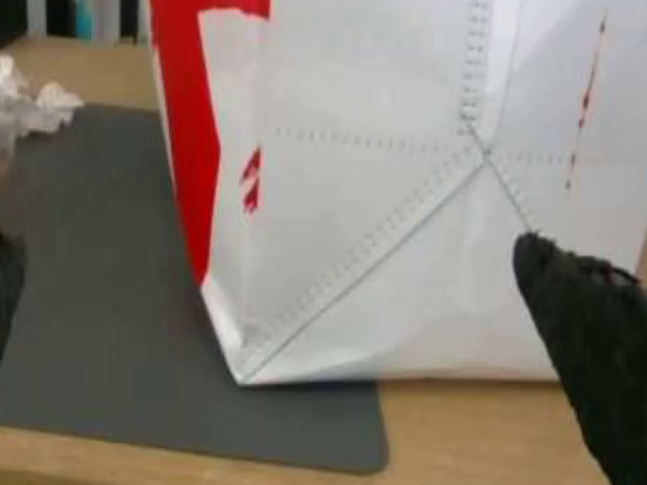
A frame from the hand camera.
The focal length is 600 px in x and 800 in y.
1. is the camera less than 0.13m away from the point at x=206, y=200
no
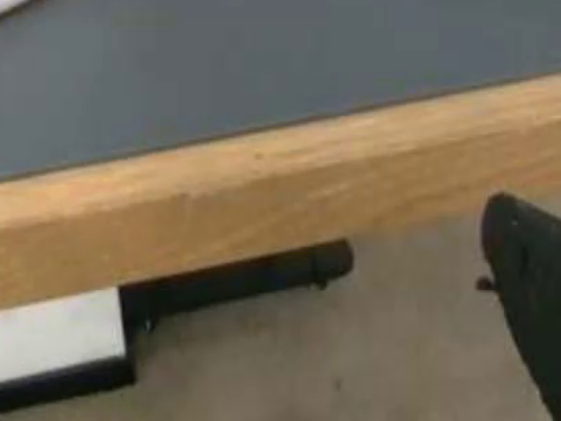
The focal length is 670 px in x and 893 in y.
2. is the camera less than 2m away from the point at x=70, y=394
yes
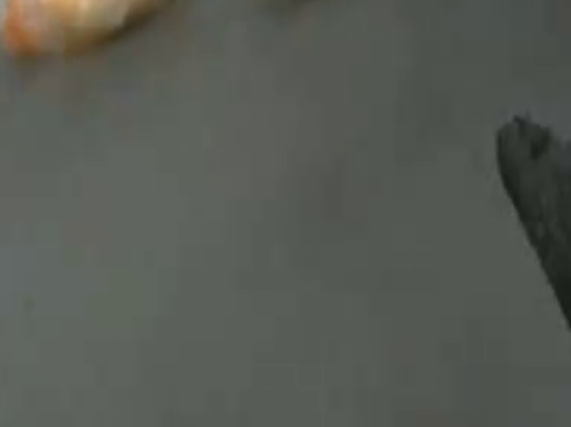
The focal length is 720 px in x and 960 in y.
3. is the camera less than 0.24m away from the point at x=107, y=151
no
